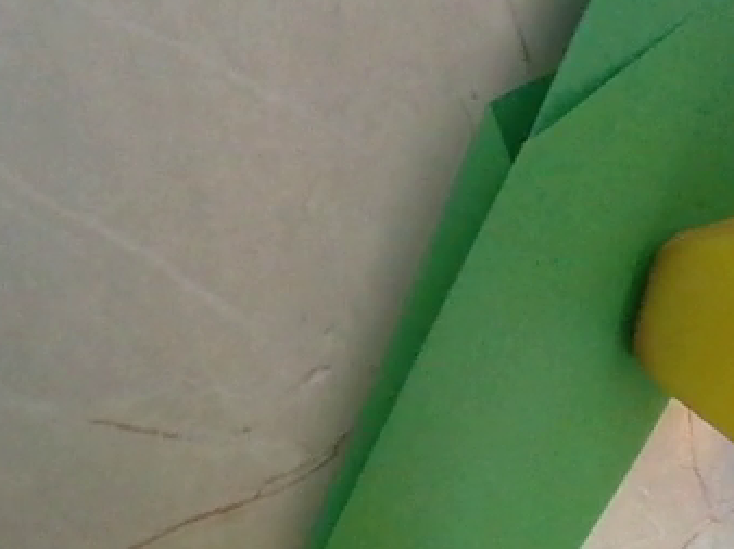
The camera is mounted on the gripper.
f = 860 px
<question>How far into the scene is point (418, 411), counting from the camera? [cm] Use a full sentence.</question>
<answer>Along the camera's viewing axis, point (418, 411) is 8 cm out.</answer>
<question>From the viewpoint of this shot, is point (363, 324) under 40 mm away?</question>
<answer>no</answer>
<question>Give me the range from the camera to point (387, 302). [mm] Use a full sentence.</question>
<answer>The distance from the camera to point (387, 302) is 73 mm.</answer>
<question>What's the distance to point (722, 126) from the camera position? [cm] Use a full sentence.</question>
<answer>Point (722, 126) lies at roughly 10 cm from the camera.</answer>
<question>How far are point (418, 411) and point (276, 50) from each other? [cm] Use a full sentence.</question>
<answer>The straight-line distance between point (418, 411) and point (276, 50) is 3 cm.</answer>
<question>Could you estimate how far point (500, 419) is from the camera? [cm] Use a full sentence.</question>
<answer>Relative to the camera, point (500, 419) sits at a depth of 9 cm.</answer>
